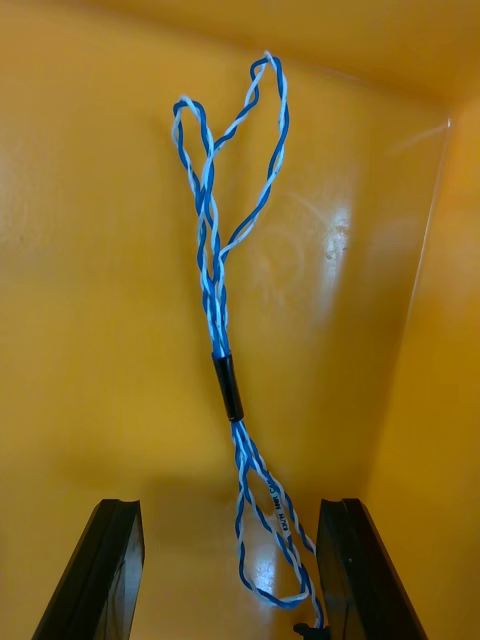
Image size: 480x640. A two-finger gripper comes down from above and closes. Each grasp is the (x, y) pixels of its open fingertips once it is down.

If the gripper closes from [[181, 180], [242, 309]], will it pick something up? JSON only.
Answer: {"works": false, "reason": "slips"}

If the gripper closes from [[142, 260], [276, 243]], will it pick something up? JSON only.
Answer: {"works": true}

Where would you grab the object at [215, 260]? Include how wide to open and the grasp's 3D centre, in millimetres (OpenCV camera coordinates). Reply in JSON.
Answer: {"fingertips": [[115, 241], [302, 249]], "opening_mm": 51, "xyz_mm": [-5, -20, 107]}

